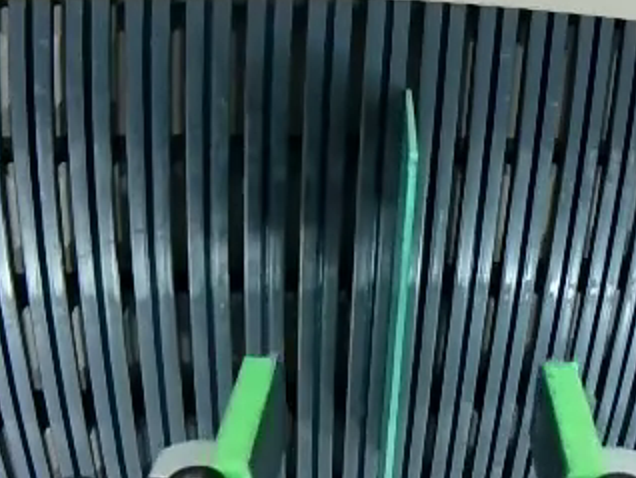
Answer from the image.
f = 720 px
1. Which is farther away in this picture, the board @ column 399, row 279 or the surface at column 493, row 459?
the surface at column 493, row 459
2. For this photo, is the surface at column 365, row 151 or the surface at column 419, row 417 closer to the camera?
the surface at column 365, row 151
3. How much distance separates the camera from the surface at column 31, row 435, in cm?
around 21.5 centimetres
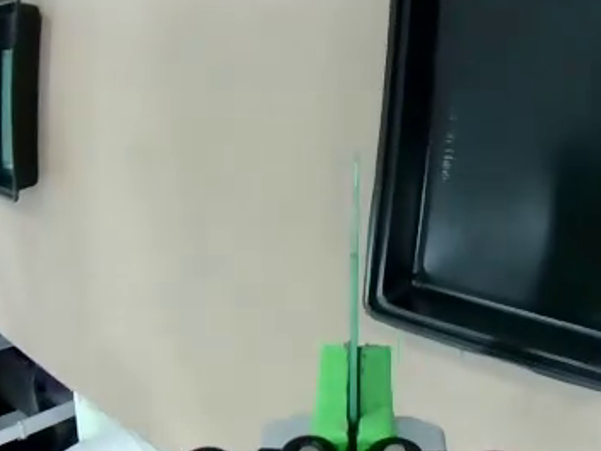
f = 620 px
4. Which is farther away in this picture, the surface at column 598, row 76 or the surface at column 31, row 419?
the surface at column 31, row 419
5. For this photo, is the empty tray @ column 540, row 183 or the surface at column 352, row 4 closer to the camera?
the empty tray @ column 540, row 183
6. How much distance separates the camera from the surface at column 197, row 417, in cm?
around 44.3 centimetres
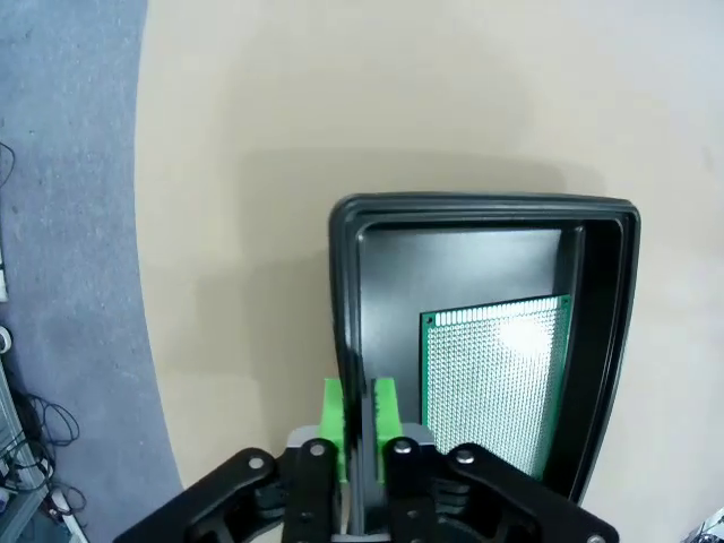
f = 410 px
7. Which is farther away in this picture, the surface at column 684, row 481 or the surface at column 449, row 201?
the surface at column 684, row 481
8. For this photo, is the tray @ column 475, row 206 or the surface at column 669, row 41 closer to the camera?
the tray @ column 475, row 206
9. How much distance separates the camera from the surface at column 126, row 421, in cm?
around 106.9 centimetres
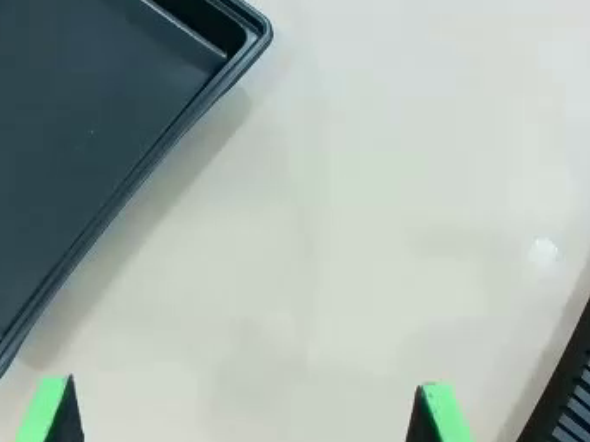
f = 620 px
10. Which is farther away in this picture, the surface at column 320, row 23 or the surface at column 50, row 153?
the surface at column 320, row 23
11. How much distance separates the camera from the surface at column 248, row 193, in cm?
around 27.3 centimetres
